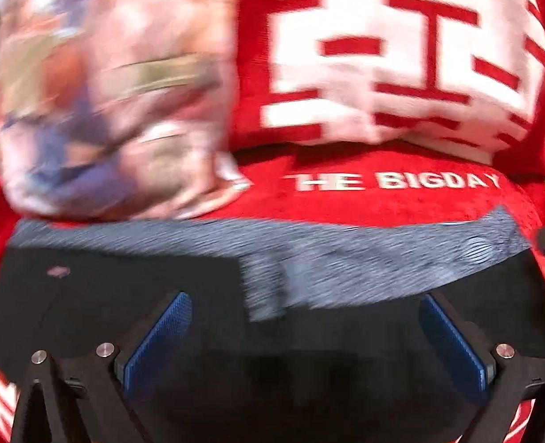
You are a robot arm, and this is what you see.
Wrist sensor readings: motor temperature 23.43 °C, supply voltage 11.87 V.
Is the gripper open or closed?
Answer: It is open.
Which is the more distant of the red blanket seen at (390,198) and the point at (194,36)?
Answer: the red blanket seen at (390,198)
Range to the point at (211,383)?
Answer: 15.3 centimeters
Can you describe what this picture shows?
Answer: A gripper with blue pads is held over a dark garment with a grey band along its top, lying on red fabric with white lettering, with patterned cloth or cushions behind it.
camera to the point at (120,195) distance pls
Answer: 22.9 centimeters
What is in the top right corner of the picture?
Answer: It is a red and white patterned cloth item that looks like a cushion.
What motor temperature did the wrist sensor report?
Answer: The motor temperature was 23.43 °C.
what is distance of the grey waistband seen at (367,260) to the camera
Answer: 19.2 centimeters
